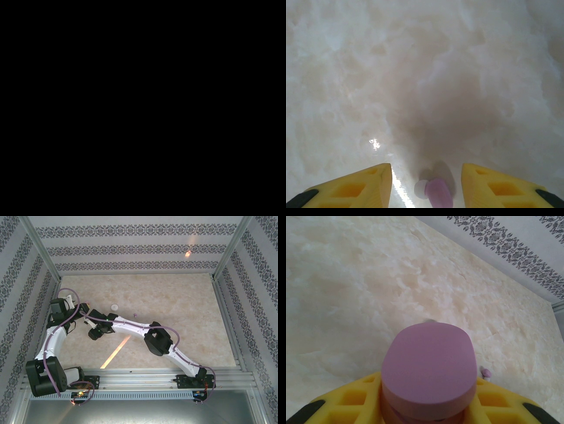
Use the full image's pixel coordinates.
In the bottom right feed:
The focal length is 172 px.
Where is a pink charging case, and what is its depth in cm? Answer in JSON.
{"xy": [429, 363], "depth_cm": 6.8}
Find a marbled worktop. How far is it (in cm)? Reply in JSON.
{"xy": [351, 281], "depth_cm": 27.5}
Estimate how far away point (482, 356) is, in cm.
39.1
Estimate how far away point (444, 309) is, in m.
0.374
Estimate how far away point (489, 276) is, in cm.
54.5
